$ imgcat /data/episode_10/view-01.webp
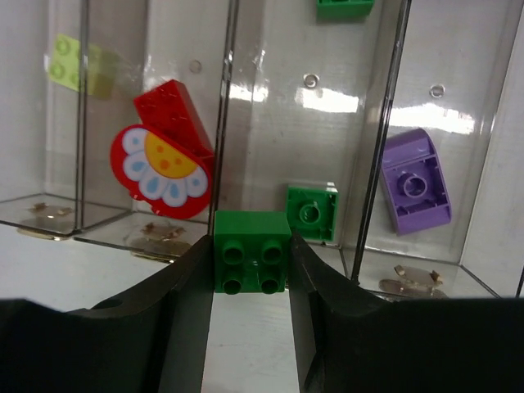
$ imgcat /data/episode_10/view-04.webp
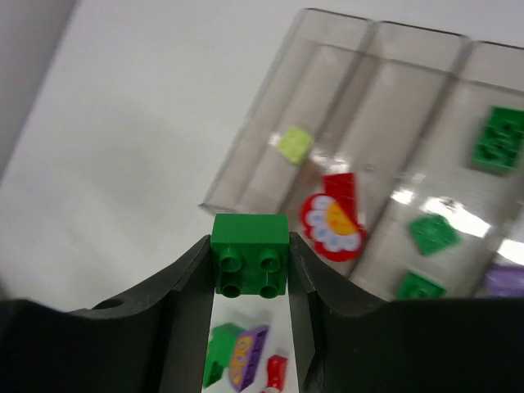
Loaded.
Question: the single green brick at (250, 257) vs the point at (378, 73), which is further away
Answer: The point at (378, 73)

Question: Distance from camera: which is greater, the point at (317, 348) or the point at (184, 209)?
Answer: The point at (184, 209)

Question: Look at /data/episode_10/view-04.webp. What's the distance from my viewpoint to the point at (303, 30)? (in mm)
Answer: 333 mm

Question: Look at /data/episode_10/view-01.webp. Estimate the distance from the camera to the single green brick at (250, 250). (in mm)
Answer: 134 mm

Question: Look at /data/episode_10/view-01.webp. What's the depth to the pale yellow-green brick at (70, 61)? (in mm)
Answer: 213 mm

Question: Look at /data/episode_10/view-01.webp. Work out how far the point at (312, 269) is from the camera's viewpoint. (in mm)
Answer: 97 mm

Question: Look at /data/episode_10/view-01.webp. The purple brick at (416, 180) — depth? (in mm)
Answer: 192 mm

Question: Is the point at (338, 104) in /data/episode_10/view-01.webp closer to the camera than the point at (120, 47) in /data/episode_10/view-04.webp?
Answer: Yep

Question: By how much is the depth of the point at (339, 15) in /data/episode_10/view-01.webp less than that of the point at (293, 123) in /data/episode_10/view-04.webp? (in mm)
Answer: 176 mm

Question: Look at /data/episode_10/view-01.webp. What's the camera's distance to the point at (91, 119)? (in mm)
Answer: 192 mm

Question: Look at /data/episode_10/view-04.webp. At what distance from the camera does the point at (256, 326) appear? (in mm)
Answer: 353 mm

